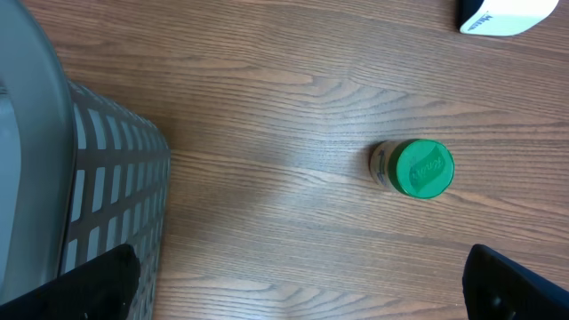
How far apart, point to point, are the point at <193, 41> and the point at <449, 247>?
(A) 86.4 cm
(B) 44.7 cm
B
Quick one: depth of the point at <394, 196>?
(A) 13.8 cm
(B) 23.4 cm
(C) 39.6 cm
C
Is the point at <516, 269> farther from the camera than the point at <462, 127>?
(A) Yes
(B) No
B
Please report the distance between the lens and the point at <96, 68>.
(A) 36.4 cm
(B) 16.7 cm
A
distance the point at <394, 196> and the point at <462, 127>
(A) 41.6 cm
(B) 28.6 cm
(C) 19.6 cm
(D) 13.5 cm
D
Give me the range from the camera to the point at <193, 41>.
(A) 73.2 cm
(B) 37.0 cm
B
